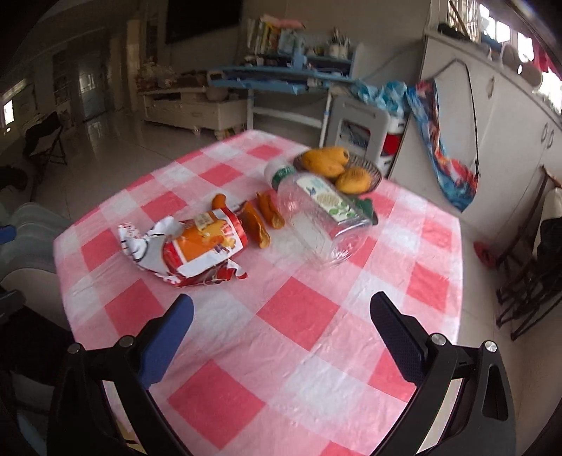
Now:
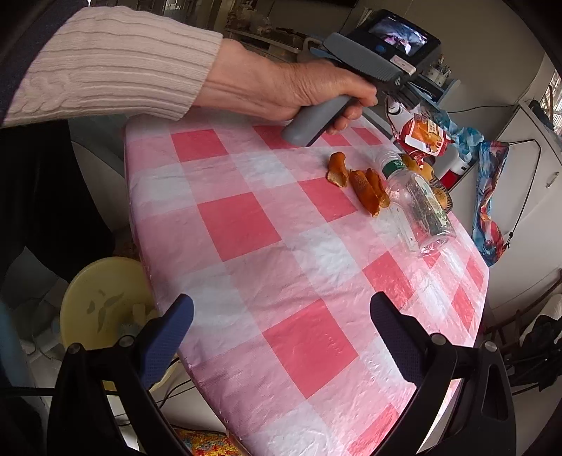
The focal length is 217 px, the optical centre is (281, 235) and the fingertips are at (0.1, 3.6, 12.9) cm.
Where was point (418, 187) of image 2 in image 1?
[303, 190]
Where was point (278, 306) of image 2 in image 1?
[173, 375]
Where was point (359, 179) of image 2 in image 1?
[241, 212]
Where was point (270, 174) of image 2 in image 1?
[155, 251]
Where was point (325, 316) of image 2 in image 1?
[219, 375]
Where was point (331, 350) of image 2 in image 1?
[233, 404]
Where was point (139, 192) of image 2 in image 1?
[69, 310]
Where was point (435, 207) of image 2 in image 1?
[328, 203]
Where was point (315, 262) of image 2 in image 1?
[201, 325]
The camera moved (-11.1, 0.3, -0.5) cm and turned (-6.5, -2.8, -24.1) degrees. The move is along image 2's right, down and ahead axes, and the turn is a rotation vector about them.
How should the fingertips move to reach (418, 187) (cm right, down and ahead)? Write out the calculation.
Same point in image 1: (303, 190)
Lens distortion: too large to triangulate
Estimated depth: about 22.0 cm
Right of the camera: about 16.7 cm
Down from the camera: about -5.9 cm
From the fingertips = (right, down, depth) - fingertips = (16.7, -5.9, 22.0) - (0.1, 3.6, 12.9) = (16.6, -9.5, 9.1) cm
Is that point where the fingertips would close? no
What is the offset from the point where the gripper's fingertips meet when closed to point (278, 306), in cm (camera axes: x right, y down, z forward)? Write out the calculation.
Same point in image 1: (173, 375)
Lens distortion: too large to triangulate
Estimated depth: about 14.9 cm
Right of the camera = (x - centre x) * depth / focal length = (278 - 281) * 14.9 / 217 = -0.2 cm
Down from the camera = (y - centre y) * depth / focal length = (306 - 235) * 14.9 / 217 = 4.9 cm
From the fingertips = (right, down, depth) - fingertips = (-0.2, 4.9, 14.9) - (0.1, 3.6, 12.9) = (-0.3, 1.3, 2.0) cm
Is that point where the fingertips would close? no
